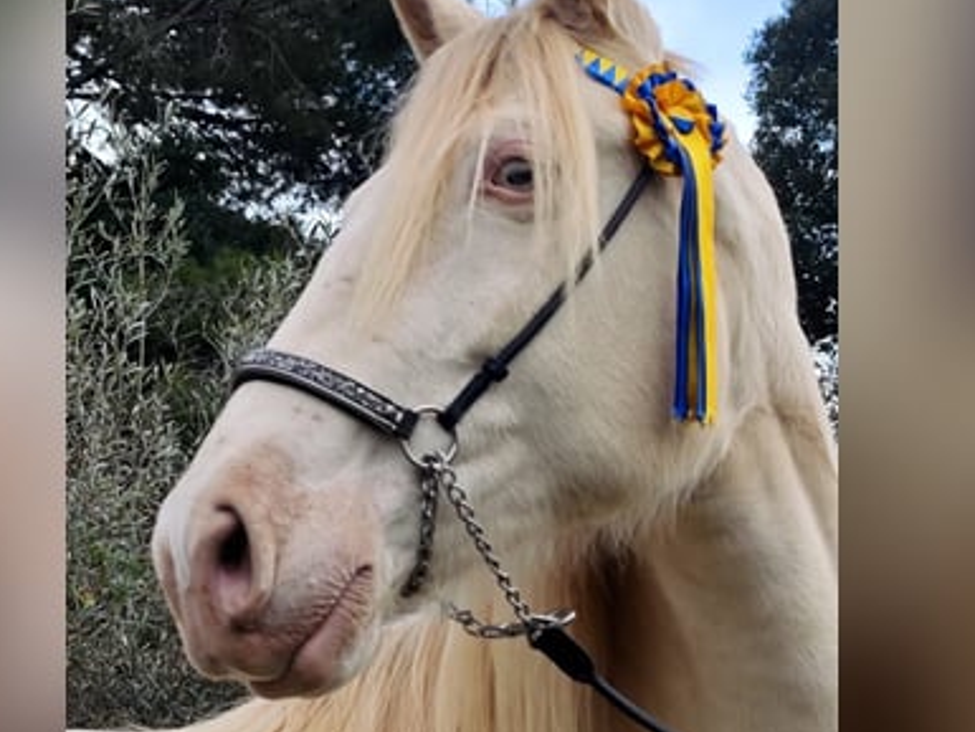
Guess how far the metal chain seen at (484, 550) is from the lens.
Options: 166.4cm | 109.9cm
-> 109.9cm
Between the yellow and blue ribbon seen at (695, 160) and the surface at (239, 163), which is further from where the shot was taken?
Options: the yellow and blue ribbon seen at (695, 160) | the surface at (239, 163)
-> the surface at (239, 163)
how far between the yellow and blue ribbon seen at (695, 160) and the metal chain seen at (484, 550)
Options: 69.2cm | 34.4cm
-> 34.4cm
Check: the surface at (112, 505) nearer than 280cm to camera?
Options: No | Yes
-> Yes
